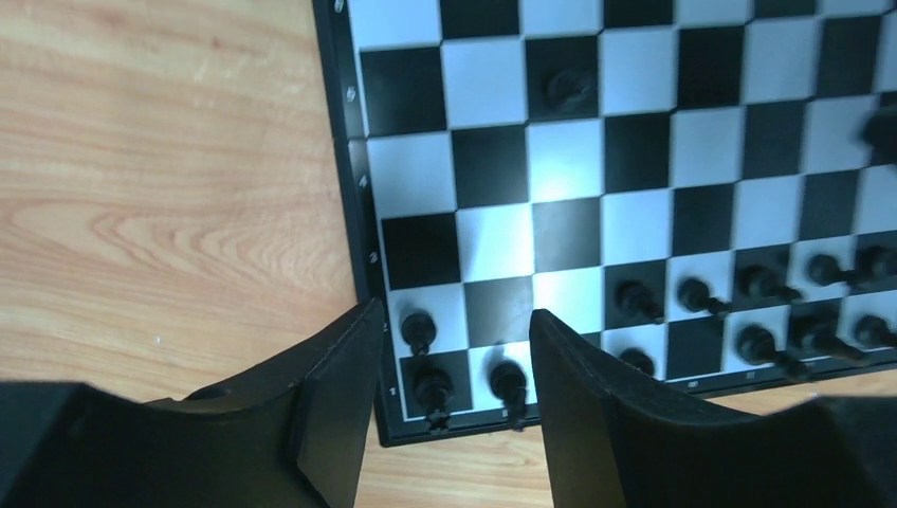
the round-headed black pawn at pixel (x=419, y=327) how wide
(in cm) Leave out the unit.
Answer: 1.4
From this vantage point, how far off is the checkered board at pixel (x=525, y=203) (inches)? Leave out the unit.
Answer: 7.6
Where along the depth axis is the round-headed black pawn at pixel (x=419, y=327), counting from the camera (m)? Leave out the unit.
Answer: 0.197
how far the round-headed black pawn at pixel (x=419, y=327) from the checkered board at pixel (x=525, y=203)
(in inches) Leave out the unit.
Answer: 2.7
